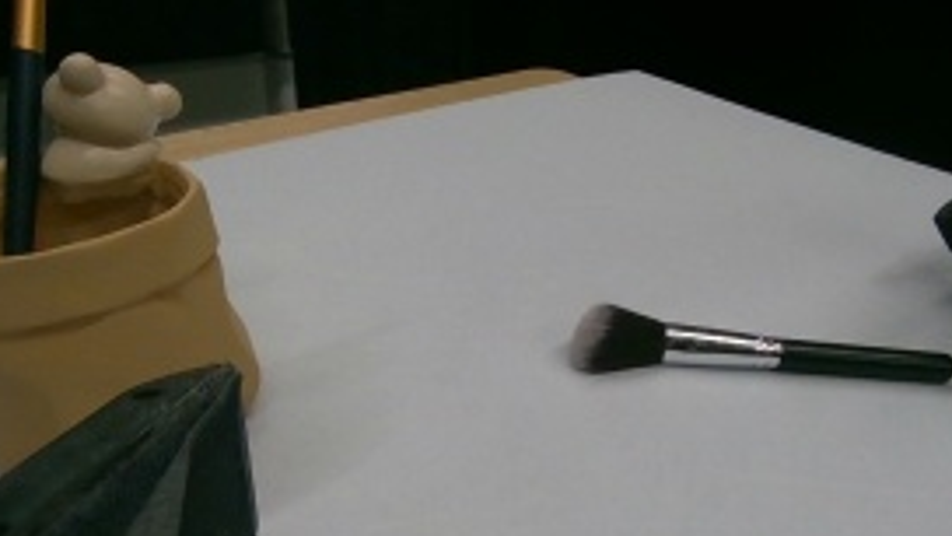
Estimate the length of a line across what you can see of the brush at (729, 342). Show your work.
Actual size ≈ 12.9 cm
Edges: (576, 338), (894, 348)
Size in pixels = sqrt((894 - 576)^2 + (348 - 338)^2) = 318 px
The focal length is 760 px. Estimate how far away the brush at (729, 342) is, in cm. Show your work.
Distance = focal length * actual size / size in pixels = 760 * 12.9 / 318 = 30.8 cm
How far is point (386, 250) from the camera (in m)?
0.354
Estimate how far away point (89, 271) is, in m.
0.181
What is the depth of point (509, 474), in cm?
24.0
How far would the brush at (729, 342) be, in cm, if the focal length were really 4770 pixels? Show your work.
Distance = focal length * actual size / size in pixels = 4770 * 12.9 / 318 = 193.5 cm
